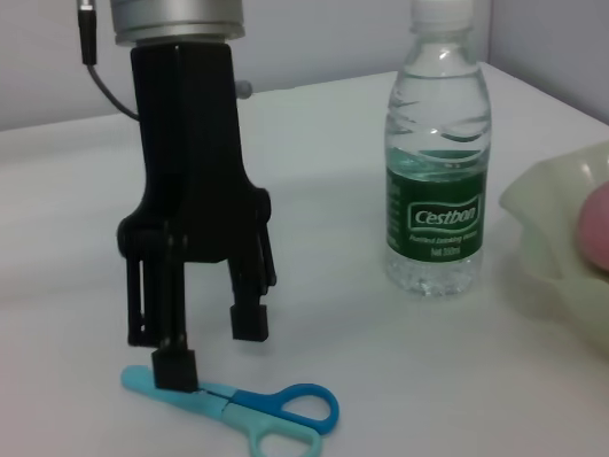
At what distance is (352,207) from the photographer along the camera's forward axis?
1.773 ft

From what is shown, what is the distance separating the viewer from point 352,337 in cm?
40.2

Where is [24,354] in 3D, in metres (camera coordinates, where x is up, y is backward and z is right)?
(-0.073, -0.407, -0.162)

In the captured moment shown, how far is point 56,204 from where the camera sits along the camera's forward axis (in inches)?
22.74

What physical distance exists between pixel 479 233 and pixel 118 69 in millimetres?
503

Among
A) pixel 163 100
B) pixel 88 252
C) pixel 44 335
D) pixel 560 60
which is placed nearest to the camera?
pixel 163 100

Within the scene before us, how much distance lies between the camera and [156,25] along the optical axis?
11.28 inches

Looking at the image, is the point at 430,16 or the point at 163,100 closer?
the point at 163,100

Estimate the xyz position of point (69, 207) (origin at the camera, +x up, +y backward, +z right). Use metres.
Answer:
(0.017, -0.572, -0.193)

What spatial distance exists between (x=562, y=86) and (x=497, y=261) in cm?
35.0

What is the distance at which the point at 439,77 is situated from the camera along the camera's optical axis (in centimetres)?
37.0

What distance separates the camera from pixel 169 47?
0.286 m

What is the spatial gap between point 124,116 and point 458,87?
475mm

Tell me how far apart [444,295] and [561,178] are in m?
0.114

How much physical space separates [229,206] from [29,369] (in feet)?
0.568

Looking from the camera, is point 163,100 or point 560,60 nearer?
point 163,100

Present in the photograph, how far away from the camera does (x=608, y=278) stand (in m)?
0.422

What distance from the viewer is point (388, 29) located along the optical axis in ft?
2.729

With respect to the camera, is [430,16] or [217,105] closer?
[217,105]

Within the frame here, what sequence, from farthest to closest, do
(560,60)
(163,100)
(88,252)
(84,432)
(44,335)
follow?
(560,60) → (88,252) → (44,335) → (84,432) → (163,100)

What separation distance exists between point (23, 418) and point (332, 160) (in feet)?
1.144

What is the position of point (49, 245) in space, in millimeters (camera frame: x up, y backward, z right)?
(-12, -518, -189)

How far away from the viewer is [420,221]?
400 mm
